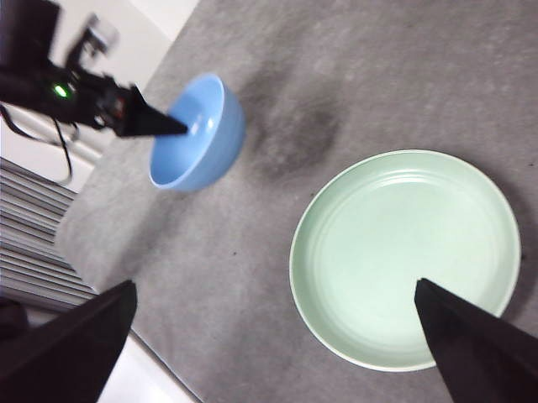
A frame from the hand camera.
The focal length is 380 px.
(1) From the wrist camera, does the bowl at (197, 135) show up left or right of the gripper?
Solution: left
(2) From the tips of the fingers, how far is it to the plate at (405, 256)? Use centimeters. Just the number.
Solution: 24.8
(3) From where this photo was taken, how far away is the bowl at (197, 135)? Use centimeters. Just the number.
Solution: 45.8
